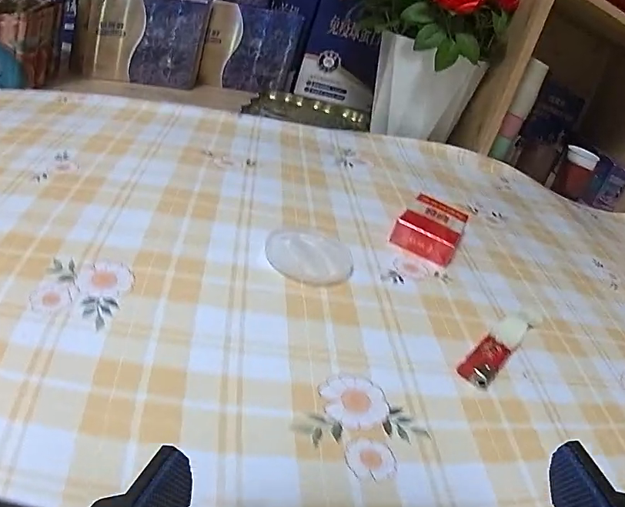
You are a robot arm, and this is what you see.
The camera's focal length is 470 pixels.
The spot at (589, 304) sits 16.8in from the camera.
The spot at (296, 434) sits 8.7in from the camera.
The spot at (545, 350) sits 13.2in from the camera.
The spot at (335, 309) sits 12.3in from the camera.
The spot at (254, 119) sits 23.8in from the camera.
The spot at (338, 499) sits 7.6in from the camera.
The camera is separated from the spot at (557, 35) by 35.0in.
